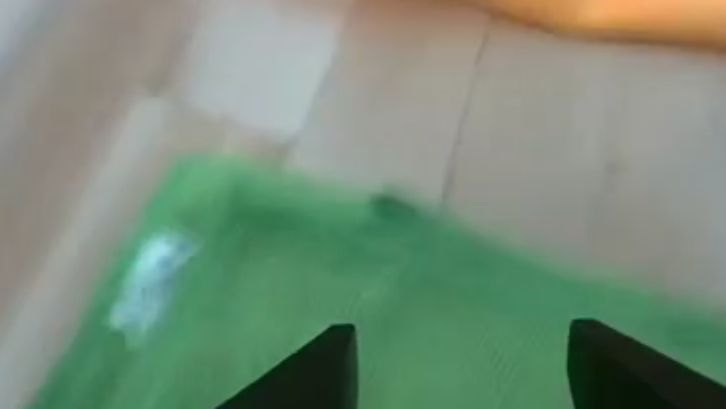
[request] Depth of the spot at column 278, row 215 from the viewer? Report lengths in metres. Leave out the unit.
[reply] 0.168
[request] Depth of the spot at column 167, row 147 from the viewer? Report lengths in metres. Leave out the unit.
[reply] 0.172
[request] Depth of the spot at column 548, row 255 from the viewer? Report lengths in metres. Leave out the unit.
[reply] 0.174
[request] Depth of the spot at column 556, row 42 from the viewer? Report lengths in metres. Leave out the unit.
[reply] 0.211
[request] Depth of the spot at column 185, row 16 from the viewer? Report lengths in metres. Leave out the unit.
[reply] 0.193
